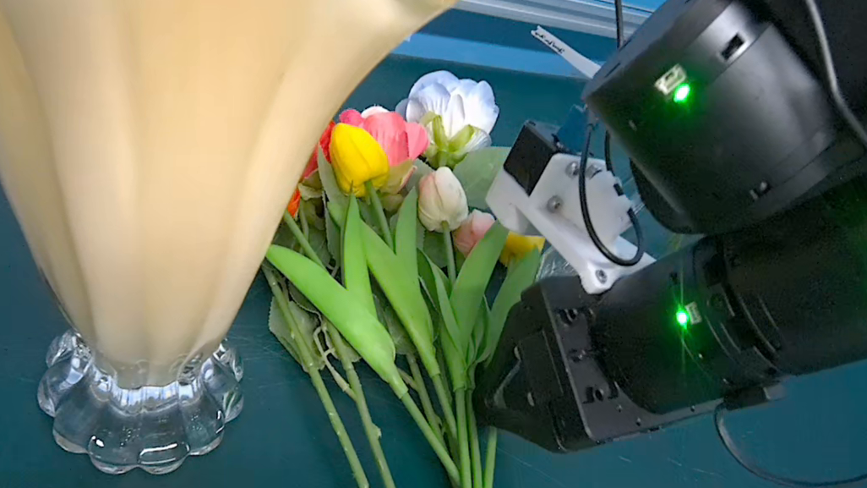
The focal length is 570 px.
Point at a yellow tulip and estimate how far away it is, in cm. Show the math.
Location: (358, 158)
Edges: (349, 125), (367, 186)
Span in pixels = √((367 - 349)² + (186 - 125)²) = 64 px
Actual span ≈ 3.5 cm
Distance from the camera = focal length · actual span / span in pixels = 570 · 3.5 / 64 = 31.2 cm
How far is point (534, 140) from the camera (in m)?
0.266
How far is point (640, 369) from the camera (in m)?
0.217
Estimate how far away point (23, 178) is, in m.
0.145
